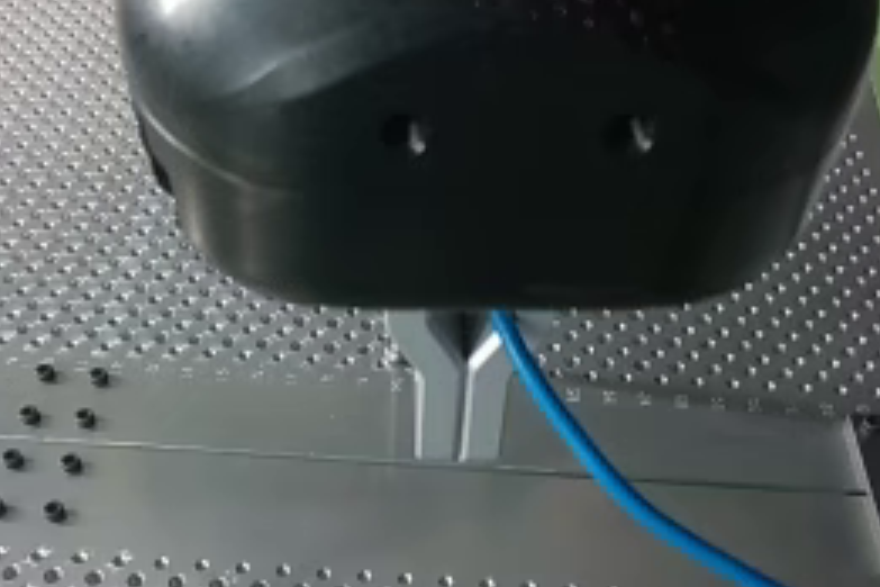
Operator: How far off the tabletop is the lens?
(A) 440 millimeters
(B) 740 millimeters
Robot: A
